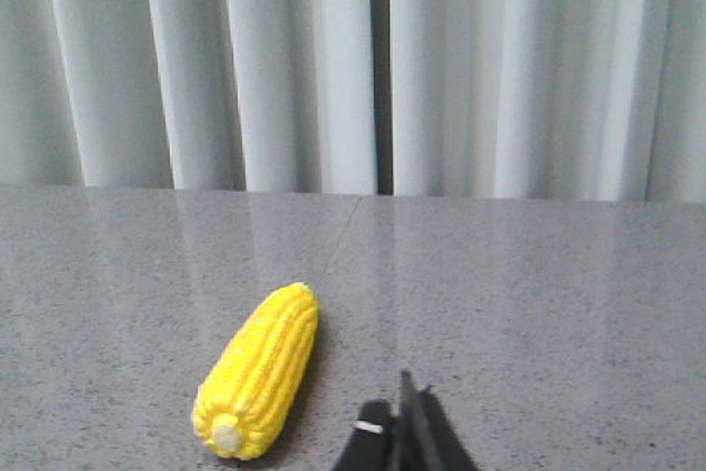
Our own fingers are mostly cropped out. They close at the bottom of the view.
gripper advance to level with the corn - 24 centimeters.
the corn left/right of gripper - Left.
